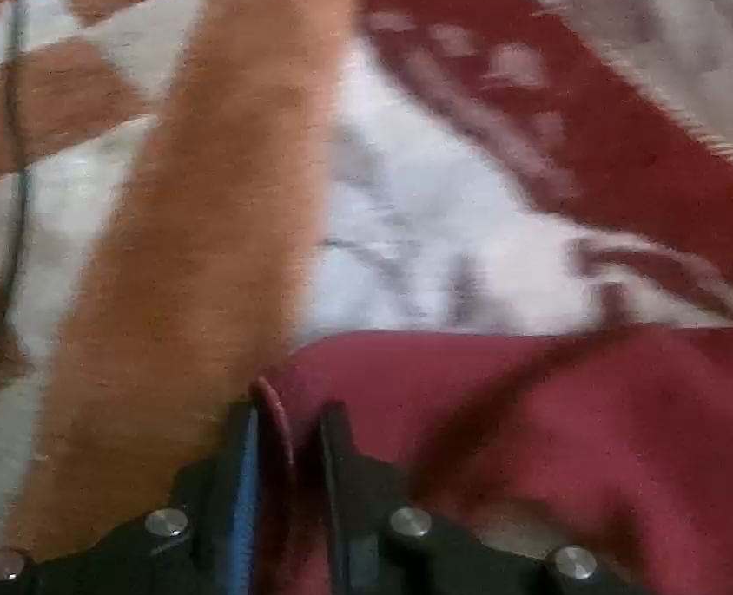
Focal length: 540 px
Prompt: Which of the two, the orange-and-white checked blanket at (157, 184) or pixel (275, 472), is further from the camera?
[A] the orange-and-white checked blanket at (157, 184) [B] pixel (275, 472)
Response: A

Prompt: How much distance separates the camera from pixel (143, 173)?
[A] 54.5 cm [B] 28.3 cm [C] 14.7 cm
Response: C

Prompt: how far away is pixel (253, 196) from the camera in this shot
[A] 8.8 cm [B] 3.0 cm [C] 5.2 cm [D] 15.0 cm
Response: D

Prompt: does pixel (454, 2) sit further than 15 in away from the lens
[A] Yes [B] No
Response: B

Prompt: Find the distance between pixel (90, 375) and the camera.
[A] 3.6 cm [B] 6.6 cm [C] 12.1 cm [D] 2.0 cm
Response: C

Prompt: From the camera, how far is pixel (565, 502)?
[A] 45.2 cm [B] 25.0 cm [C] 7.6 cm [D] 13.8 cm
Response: D

